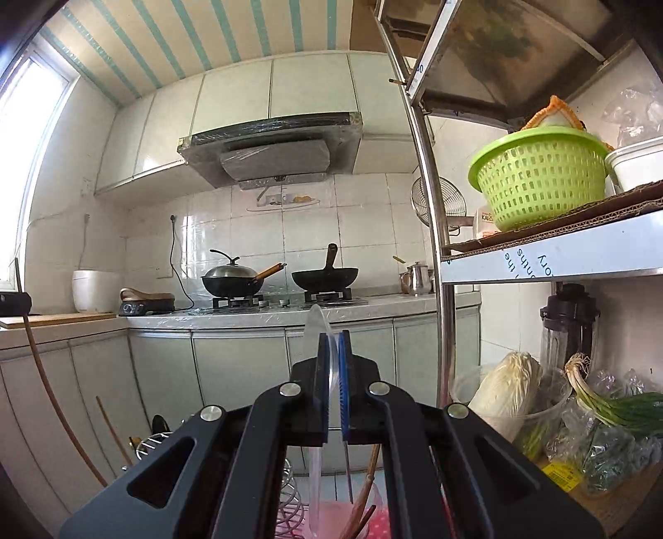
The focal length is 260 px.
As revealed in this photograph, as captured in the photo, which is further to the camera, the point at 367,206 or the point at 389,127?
the point at 367,206

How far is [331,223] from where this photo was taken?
59.16 inches

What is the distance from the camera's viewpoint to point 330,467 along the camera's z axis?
0.885 metres

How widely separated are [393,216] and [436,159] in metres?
0.463

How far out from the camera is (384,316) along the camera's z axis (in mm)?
903

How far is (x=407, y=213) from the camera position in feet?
4.976

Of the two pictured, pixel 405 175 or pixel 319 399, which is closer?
pixel 319 399

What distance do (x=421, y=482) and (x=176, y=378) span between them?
1154 millimetres

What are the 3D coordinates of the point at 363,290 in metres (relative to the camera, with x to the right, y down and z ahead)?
(0.177, 0.099, 1.482)

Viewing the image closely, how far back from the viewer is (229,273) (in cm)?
112.9

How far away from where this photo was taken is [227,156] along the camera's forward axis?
3.799ft

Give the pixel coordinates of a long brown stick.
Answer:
(54, 394)

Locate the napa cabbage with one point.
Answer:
[506, 394]

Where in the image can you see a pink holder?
[332, 518]

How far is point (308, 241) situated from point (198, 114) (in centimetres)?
103.0

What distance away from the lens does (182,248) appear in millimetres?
1467

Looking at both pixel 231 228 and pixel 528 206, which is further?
pixel 231 228

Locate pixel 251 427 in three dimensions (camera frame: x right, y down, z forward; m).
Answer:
(-0.023, 0.044, 0.060)

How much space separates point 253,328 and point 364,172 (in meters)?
1.153

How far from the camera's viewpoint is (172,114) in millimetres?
1093

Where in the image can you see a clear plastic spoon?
(317, 328)
